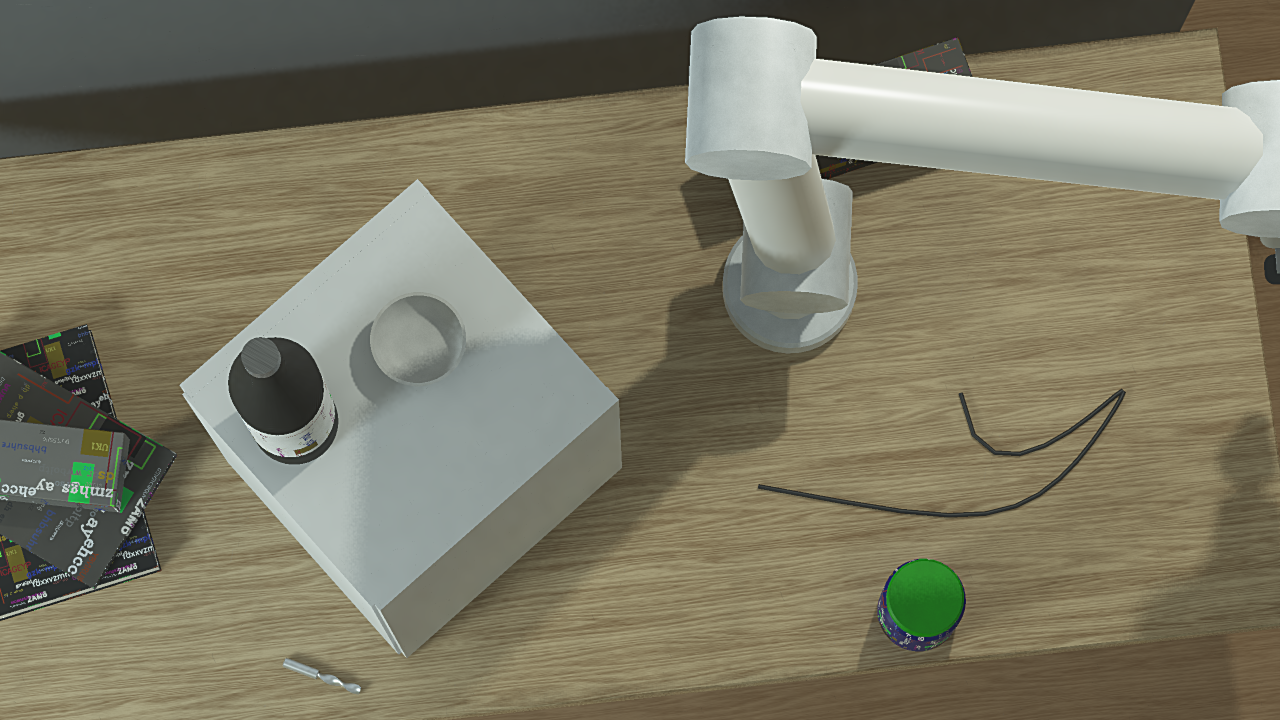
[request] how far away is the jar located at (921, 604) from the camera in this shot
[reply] 353 centimeters
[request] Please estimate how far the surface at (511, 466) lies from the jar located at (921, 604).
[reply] 46 centimeters
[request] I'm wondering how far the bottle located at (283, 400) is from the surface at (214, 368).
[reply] 24 centimeters
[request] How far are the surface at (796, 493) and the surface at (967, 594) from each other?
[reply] 19 centimeters
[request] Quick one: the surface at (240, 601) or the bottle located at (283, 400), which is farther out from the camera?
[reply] the surface at (240, 601)
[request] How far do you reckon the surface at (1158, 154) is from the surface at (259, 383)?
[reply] 74 centimeters
